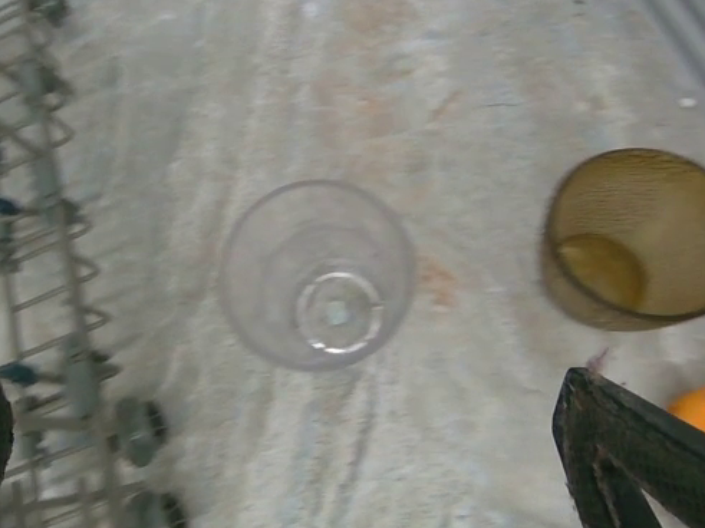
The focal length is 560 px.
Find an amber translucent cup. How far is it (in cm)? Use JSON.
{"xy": [635, 238], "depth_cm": 27.9}
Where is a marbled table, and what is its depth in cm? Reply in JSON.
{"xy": [379, 23], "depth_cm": 38.9}
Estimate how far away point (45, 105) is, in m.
0.326
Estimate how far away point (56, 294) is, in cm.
36.4
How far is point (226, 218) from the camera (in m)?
0.357
